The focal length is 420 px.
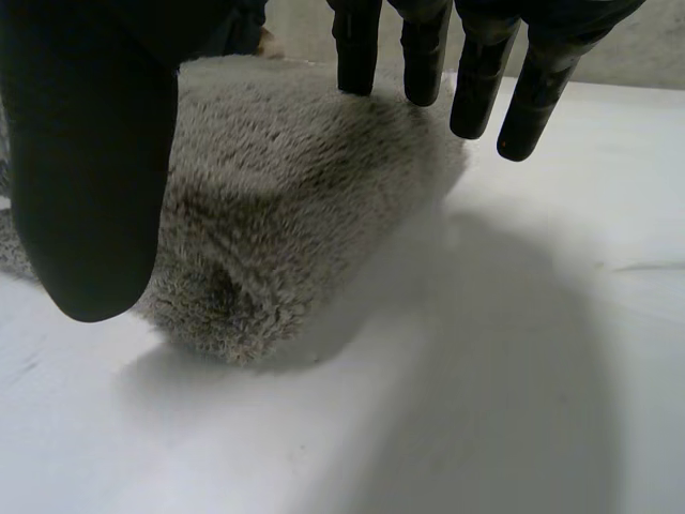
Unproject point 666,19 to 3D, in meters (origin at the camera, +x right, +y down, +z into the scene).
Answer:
(0.389, -0.278, 0.498)

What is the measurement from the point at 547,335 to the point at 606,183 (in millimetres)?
146

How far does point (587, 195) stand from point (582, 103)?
26.3 centimetres

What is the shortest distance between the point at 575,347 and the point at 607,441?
31 mm

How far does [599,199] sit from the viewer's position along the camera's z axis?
21.1 cm

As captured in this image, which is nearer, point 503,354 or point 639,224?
point 503,354

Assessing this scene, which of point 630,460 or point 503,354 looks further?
point 503,354

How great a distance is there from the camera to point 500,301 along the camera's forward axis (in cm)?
14.1

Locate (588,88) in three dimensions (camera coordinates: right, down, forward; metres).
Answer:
(0.309, -0.205, 0.518)

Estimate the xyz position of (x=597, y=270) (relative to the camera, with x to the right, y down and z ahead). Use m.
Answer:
(0.097, 0.006, 0.156)

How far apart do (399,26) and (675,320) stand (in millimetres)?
682

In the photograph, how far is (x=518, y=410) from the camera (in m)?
0.104

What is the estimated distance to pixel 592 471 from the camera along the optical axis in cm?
9.3

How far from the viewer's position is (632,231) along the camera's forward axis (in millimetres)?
181

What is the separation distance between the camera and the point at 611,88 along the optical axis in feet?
1.712

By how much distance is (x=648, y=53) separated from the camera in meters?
0.519

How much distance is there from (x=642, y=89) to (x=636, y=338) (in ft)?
1.801

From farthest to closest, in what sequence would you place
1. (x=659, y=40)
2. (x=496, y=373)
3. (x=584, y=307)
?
(x=659, y=40)
(x=584, y=307)
(x=496, y=373)

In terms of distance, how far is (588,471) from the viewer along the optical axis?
9.3cm

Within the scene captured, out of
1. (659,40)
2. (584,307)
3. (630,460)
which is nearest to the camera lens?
(630,460)

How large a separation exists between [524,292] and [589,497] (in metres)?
0.069

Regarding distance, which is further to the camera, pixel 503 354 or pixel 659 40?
pixel 659 40

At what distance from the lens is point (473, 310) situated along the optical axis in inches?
5.47
